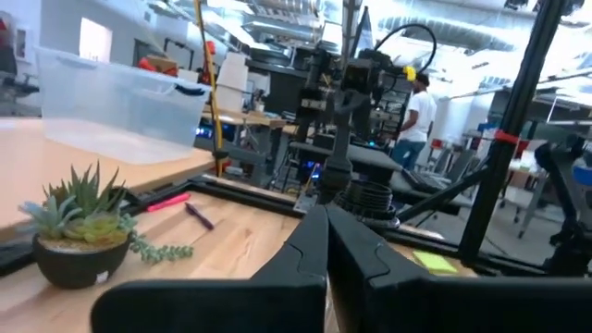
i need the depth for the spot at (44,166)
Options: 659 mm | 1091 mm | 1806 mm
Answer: 659 mm
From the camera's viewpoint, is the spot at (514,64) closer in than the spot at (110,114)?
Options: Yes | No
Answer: No
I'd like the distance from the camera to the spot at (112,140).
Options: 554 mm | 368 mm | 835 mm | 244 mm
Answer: 835 mm
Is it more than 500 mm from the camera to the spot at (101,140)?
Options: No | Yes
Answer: Yes
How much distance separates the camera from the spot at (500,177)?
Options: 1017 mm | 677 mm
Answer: 677 mm
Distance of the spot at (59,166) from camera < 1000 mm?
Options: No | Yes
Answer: Yes
